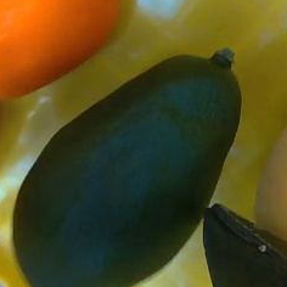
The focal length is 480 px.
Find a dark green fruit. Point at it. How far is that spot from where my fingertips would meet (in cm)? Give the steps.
Where the fingertips would meet: pixel (76, 214), depth ≈ 14.9 cm
Dark green fruit: pixel (126, 180), depth ≈ 13.5 cm
Forward = object depth - fingertip depth = 13.5 - 14.9 = -1.4 cm
Right of the fingertips ≈ 1.4 cm
Down from the fingertips ≈ -1.1 cm
Straight-line distance = √(forward² + right² + down²) = √((-1.4)² + 1.4² + (-1.1)²) = 2.3 cm
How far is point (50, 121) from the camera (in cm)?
19.3
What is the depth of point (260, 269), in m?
0.100
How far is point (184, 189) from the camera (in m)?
0.138
